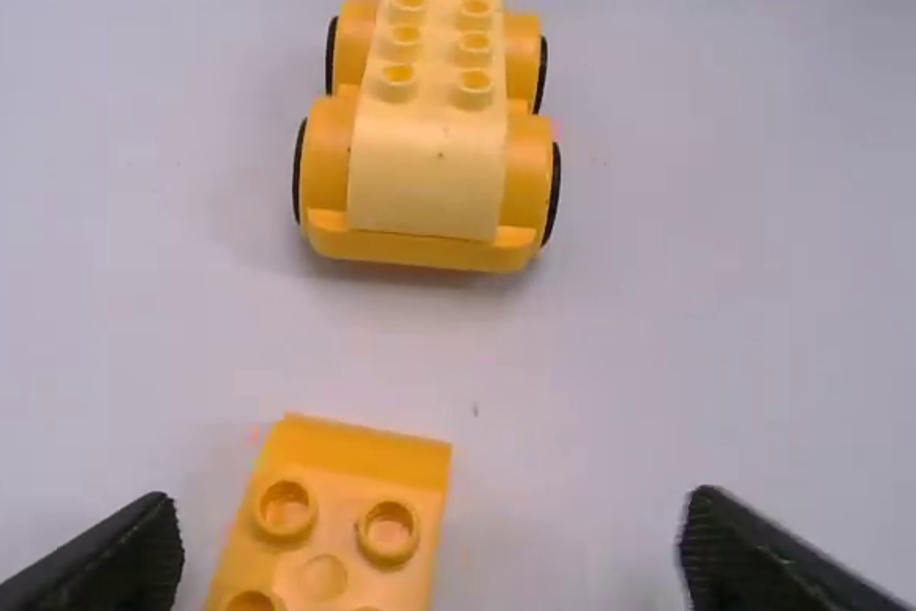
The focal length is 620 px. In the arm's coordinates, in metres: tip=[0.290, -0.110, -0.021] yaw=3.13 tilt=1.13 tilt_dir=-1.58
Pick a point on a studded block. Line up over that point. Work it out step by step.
Studded block: at (322, 561)
Going straight down, the gripper lands at: (427, 525)
Gap right in the image: about -0.015 m
Gap up in the image: about -0.005 m
Image right, in the arm's axes = (cos(yaw), sin(yaw)) = (cos(3.13), sin(3.13)) = (-1.000, 0.012)
Image up, in the arm's axes = (-sin(yaw), cos(yaw)) = (-0.012, -1.000)
Move = gap right * image right + gap up * image up = -0.015 * (-1.000, 0.012) + (-0.005) * (-0.012, -1.000) = (0.015, 0.005) m
Goal = tip + move = (0.290, -0.110) + (0.015, 0.005) = (0.305, -0.105) m
Length of the move = sqrt(0.015^2 + 0.005^2) = 0.016 m
Lined up to begin with (within 0.02 m)? 0.016 < 0.02, so yes
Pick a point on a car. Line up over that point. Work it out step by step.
Car: at (430, 150)
Going straight down, the gripper lands at: (427, 525)
Gap right in the image: about 0.001 m
Gap up in the image: about 0.070 m
Image right, in the arm's axes = (cos(yaw), sin(yaw)) = (cos(3.13), sin(3.13)) = (-1.000, 0.012)
Image up, in the arm's axes = (-sin(yaw), cos(yaw)) = (-0.012, -1.000)
Move = gap right * image right + gap up * image up = 0.001 * (-1.000, 0.012) + 0.070 * (-0.012, -1.000) = (-0.002, -0.070) m
Goal = tip + move = (0.290, -0.110) + (-0.002, -0.070) = (0.288, -0.180) m
Length of the move = sqrt((-0.002)^2 + (-0.070)^2) = 0.070 m
Lined up to begin with (within 0.02 m)? 0.070 >= 0.02, so no
